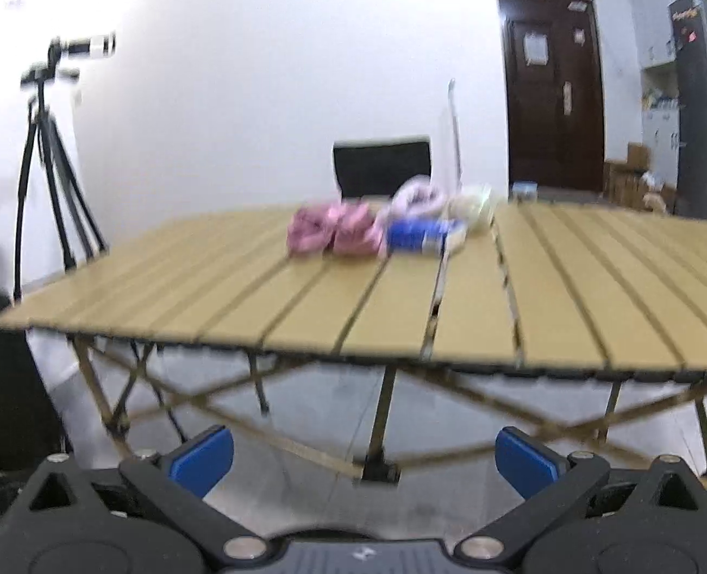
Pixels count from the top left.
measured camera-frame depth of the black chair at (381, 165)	1.44 m
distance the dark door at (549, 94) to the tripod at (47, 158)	4.10 m
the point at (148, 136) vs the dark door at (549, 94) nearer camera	The point at (148, 136)
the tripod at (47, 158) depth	0.76 m
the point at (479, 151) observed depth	1.75 m
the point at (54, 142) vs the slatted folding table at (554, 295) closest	The slatted folding table at (554, 295)
